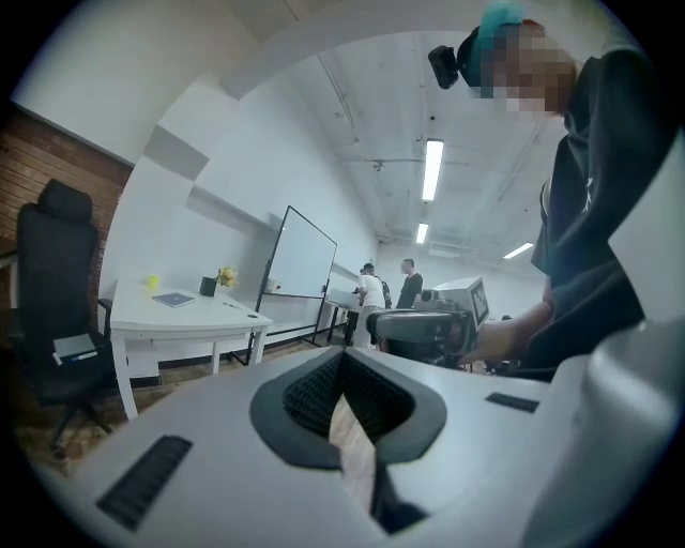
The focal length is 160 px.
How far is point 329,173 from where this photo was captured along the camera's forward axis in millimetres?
2365

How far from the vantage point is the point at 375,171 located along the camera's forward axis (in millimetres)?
2922

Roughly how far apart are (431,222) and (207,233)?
502.0 centimetres

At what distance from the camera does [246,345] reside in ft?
5.341

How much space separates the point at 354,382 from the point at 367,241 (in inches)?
199.16

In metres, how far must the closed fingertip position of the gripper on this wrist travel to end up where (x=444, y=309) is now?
0.155

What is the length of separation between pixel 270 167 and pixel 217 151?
568 mm

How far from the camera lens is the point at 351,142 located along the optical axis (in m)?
2.097

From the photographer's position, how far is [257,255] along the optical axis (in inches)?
63.83

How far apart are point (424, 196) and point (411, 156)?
723mm

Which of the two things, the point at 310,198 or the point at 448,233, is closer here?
the point at 310,198

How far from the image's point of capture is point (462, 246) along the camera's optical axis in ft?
15.730

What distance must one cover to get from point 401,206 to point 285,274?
3572 mm

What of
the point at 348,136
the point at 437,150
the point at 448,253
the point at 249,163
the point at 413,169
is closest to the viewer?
the point at 249,163

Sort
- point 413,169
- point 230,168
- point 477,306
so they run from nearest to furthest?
point 477,306 < point 230,168 < point 413,169

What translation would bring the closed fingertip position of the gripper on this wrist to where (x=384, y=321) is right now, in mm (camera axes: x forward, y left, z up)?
(50, -36, 0)

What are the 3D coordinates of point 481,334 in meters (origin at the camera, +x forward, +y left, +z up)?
(0.188, -0.208, -0.097)

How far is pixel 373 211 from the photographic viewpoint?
430.9 centimetres

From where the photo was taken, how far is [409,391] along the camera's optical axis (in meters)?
0.053

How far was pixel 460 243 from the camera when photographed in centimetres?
480.7

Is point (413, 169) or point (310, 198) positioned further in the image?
point (413, 169)

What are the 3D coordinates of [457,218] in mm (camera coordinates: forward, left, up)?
(3706, -3114, 1398)

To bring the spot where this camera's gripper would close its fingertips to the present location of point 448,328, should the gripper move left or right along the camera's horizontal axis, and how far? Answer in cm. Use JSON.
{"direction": "right", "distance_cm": 11.9}

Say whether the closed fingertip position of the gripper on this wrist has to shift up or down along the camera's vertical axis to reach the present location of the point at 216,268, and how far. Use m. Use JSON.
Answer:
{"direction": "up", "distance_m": 0.074}

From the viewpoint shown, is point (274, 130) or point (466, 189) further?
point (466, 189)

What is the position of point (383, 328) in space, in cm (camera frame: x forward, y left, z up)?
(15.9, -4.3, -6.0)

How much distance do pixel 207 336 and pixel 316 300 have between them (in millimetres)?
2451
